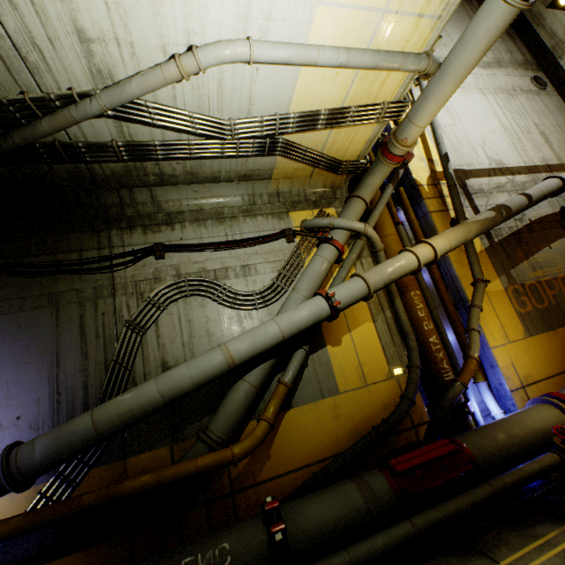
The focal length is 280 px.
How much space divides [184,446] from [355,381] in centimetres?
361

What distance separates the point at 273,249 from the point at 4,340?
5.38 metres

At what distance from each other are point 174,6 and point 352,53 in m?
2.53

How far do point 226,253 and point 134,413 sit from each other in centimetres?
363

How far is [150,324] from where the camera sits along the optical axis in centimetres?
559

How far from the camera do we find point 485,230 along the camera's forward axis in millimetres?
7008

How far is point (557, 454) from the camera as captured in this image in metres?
4.78

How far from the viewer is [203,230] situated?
6.59 meters

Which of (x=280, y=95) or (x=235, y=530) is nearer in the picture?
(x=235, y=530)

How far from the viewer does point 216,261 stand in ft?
21.0

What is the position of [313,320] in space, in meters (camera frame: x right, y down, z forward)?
(0.58, 0.70, 5.18)

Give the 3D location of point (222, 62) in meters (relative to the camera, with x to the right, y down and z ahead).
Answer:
(-0.83, -3.05, 3.91)

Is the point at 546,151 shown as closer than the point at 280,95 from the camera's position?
No

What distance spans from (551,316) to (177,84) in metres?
10.7

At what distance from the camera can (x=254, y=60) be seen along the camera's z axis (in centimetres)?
399

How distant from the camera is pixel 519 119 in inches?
434

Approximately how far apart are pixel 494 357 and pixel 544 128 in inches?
405

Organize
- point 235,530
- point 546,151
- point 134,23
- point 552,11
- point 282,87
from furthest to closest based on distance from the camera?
point 552,11 → point 546,151 → point 282,87 → point 235,530 → point 134,23

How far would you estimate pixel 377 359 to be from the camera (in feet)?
21.1

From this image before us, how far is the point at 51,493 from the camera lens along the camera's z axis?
4.44m

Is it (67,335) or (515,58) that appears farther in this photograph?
(515,58)

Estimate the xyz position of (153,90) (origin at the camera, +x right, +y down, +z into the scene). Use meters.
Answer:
(-1.85, -2.75, 4.04)

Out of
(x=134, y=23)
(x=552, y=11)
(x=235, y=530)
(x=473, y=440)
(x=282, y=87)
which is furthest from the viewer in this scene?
(x=552, y=11)
